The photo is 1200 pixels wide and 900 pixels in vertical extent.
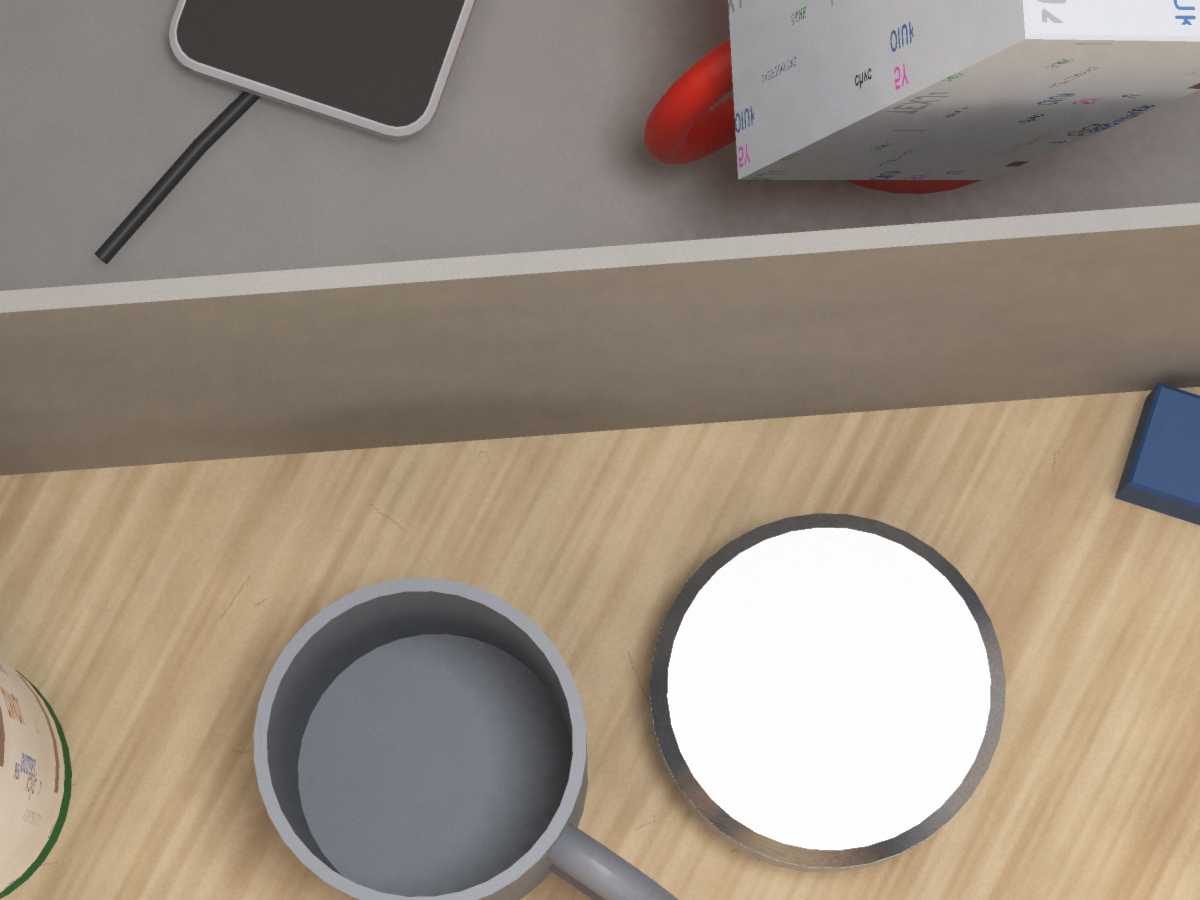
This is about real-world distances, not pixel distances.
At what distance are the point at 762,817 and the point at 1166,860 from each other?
0.349 ft

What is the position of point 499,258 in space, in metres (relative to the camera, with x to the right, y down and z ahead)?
(-0.020, -0.038, 0.840)

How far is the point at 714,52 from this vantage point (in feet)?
3.19

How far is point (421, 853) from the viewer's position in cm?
103.9

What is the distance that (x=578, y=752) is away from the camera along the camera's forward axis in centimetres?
94.5

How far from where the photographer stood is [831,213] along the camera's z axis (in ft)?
3.48

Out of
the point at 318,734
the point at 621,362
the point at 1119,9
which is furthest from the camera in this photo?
the point at 318,734

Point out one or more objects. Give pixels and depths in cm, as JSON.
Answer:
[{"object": "can", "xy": [826, 692], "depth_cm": 101.3}]

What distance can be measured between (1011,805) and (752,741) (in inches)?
2.94

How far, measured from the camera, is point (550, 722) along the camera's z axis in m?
1.04

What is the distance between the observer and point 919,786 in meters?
1.01

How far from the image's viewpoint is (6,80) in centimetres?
106.7

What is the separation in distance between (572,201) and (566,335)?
0.502ft

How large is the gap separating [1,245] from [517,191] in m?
0.13

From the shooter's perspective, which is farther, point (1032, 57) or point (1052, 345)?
point (1052, 345)

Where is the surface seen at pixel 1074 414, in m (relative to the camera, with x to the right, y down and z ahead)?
(0.118, -0.009, 1.058)

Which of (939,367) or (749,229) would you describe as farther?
(749,229)

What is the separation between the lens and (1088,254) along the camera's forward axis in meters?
0.86
